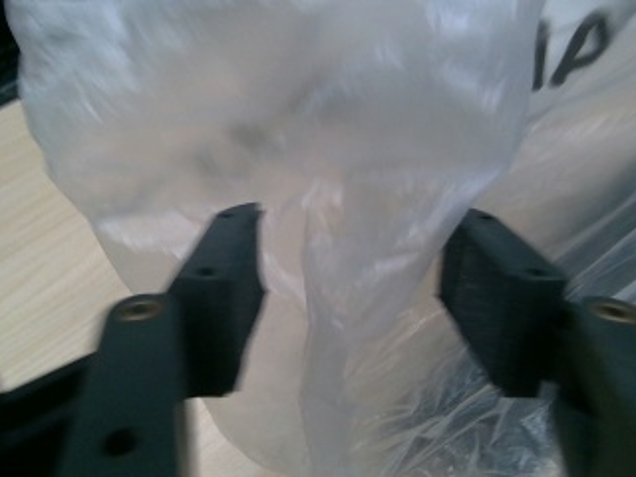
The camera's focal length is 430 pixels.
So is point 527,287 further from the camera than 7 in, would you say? no
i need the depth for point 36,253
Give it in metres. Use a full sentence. Point 36,253 sits 0.314 m from the camera.
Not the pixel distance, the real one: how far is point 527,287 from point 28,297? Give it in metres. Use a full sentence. Going straight from point 527,287 to point 28,297 covers 0.322 m.
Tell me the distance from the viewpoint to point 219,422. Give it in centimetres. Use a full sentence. From the viewpoint of this photo, point 219,422 is 23.1 cm away.
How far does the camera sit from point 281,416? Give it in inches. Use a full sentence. The range from the camera to point 281,416 is 8.9 in.
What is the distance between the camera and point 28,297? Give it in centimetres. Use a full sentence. Looking through the camera, point 28,297 is about 29.4 cm away.
